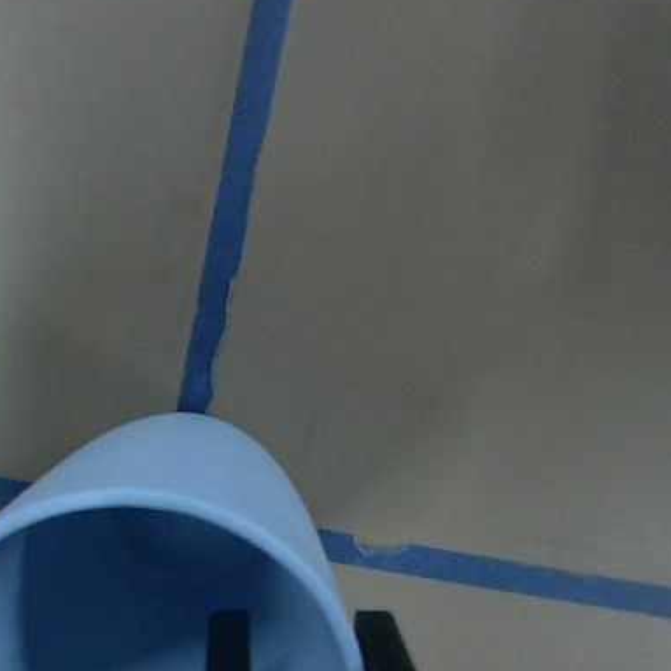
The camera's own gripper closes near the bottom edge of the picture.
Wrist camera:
Distance the end effector must still advance to draw level with the cup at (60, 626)? A rough figure will do. Answer: 0.04 meters
The gripper needs to line up with the cup; what side-to-side move does that take? A rough figure will do. Answer: left 0.06 meters
